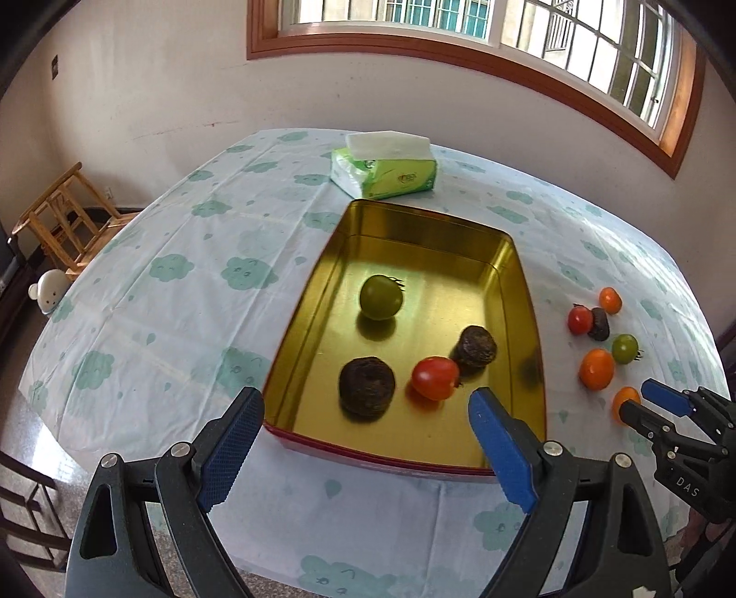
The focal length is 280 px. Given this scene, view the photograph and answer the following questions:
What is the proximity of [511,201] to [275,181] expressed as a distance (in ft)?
1.314

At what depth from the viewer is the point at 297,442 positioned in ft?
0.456

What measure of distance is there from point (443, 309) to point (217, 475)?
0.760ft

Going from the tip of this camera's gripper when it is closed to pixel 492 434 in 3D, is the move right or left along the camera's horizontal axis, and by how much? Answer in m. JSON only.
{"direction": "right", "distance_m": 0.044}

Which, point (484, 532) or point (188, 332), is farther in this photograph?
point (188, 332)

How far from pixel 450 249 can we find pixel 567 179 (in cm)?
75.9

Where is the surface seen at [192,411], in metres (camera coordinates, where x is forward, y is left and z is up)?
(0.178, 0.134, -0.075)

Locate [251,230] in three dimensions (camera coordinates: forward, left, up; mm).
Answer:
(314, 138, 99)

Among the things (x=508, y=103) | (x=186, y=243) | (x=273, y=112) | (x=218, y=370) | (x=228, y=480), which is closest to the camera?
(x=228, y=480)

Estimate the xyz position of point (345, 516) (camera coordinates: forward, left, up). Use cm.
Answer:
(14.7, 1.3, -13.1)

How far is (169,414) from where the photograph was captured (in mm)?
173

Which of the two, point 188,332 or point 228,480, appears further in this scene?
point 188,332

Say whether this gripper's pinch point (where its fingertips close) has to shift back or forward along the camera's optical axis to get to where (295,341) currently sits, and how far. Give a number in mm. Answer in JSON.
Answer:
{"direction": "forward", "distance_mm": 59}

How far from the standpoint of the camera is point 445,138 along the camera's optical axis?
28.23 inches

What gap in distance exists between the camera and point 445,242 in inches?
11.68

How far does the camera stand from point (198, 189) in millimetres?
385

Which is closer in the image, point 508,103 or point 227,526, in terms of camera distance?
point 227,526

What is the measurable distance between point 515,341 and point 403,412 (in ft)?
0.386

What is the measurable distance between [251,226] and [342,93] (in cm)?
67.1

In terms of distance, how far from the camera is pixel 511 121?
2.001ft

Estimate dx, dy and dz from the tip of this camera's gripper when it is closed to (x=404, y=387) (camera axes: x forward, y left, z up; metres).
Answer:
(0.078, -0.029, -0.022)

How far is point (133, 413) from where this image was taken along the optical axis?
166mm

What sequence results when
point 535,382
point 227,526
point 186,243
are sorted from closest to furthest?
point 227,526
point 535,382
point 186,243

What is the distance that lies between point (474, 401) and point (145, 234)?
0.441 meters

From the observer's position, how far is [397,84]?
0.623m

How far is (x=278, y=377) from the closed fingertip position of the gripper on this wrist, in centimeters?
6.5

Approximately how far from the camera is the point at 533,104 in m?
0.545
